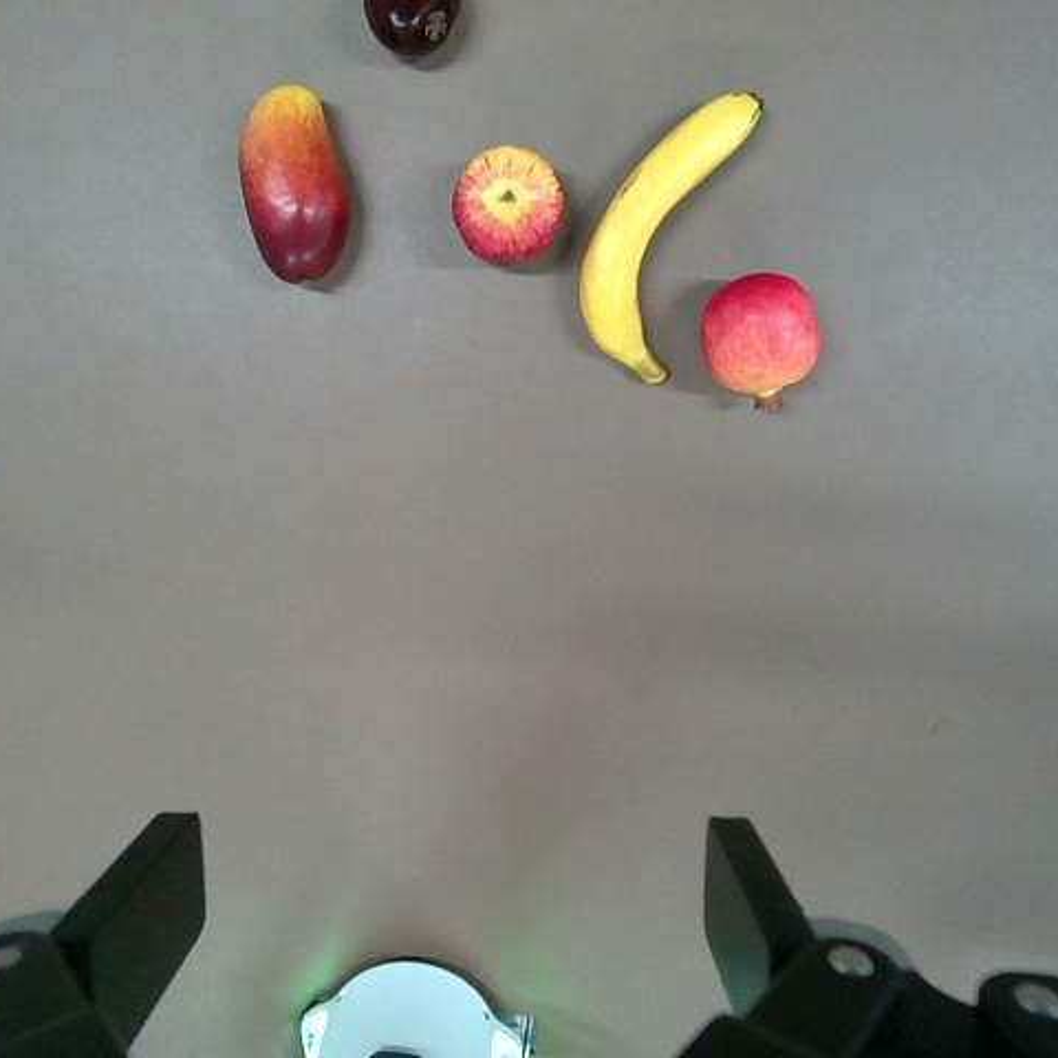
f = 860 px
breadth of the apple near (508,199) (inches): 3
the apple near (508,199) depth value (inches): 21
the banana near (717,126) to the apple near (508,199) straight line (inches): 6
